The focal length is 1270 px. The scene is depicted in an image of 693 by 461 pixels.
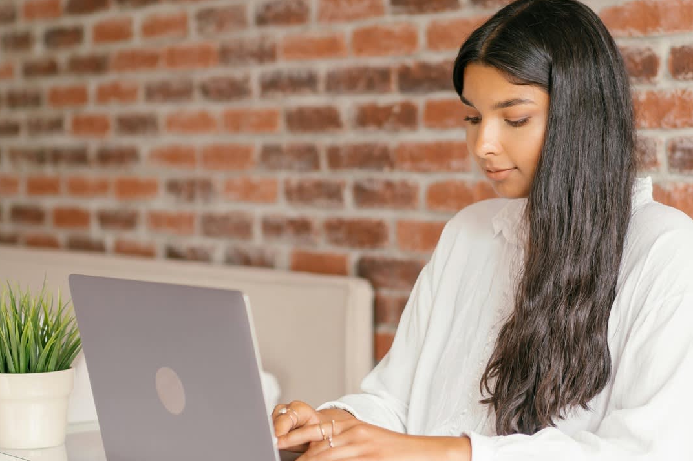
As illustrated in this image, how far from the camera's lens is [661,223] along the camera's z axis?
5.35ft

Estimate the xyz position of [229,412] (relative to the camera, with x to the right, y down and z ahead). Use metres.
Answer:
(-0.12, 0.18, 1.26)

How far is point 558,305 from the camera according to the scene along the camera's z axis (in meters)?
1.65

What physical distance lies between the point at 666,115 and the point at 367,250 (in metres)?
0.75

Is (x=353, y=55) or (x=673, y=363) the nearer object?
(x=673, y=363)

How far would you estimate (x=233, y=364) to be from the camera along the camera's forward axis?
124 cm

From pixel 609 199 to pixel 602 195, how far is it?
0.04ft

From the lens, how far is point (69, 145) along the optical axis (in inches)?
135

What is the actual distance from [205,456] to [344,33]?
152 cm

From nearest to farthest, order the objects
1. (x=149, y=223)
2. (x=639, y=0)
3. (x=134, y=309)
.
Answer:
(x=134, y=309), (x=639, y=0), (x=149, y=223)

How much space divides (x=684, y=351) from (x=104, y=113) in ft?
6.93

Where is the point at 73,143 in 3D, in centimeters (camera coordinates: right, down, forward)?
(-73, -24, 341)

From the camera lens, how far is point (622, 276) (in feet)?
5.38

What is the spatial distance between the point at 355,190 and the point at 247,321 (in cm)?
148

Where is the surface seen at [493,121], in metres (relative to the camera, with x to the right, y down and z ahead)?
(0.19, -0.14, 1.70)

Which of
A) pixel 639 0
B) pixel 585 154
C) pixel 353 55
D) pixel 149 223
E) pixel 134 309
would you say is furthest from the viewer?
pixel 149 223

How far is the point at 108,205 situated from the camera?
10.8 feet

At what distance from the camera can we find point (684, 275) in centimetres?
158

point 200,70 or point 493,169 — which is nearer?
point 493,169

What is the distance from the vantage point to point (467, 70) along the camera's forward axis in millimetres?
1752

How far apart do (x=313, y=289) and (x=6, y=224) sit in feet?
4.58

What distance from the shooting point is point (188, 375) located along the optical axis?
131cm

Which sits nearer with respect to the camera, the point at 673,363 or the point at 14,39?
the point at 673,363
